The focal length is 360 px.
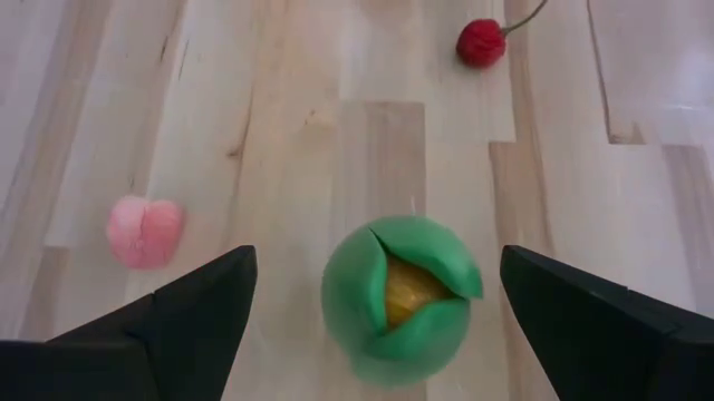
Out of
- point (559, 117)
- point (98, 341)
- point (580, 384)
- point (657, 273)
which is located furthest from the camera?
point (559, 117)

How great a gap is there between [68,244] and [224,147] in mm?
85

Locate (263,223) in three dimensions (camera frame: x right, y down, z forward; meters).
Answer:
(-0.042, 0.011, 0.167)

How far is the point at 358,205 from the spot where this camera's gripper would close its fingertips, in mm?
61

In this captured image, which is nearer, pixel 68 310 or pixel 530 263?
pixel 530 263

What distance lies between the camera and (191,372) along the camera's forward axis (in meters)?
0.071

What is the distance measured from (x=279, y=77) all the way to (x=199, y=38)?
53 mm

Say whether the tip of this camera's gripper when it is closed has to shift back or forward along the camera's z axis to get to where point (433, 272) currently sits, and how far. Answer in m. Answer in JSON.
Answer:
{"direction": "back", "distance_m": 0.030}

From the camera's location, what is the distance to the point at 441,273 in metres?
0.079

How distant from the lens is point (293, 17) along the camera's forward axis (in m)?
0.200

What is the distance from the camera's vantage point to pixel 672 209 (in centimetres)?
16.2

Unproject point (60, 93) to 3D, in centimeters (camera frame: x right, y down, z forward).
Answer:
(-15.8, -5.7, 19.2)

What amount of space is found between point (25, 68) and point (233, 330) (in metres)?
0.212

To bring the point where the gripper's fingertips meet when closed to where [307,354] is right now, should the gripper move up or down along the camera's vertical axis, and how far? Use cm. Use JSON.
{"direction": "down", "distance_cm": 4.7}

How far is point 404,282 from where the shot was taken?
79 mm

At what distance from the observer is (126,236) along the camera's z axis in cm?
14.5

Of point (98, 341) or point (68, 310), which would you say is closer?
point (98, 341)

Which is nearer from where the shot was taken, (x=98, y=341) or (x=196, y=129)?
(x=98, y=341)

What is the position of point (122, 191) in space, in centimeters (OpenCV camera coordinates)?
(-11.3, -0.4, 17.4)

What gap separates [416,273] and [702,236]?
0.525 ft

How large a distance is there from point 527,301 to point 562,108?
0.406 ft

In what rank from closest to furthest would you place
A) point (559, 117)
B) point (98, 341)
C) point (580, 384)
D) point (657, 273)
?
point (98, 341) < point (580, 384) < point (657, 273) < point (559, 117)

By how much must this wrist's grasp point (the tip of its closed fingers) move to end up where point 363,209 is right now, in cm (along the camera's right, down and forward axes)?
(-0.7, -1.3, 5.8)

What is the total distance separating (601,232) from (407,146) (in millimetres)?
95

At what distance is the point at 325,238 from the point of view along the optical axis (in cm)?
16.4

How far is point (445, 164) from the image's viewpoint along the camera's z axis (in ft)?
0.564

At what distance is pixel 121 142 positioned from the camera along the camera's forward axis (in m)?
0.182
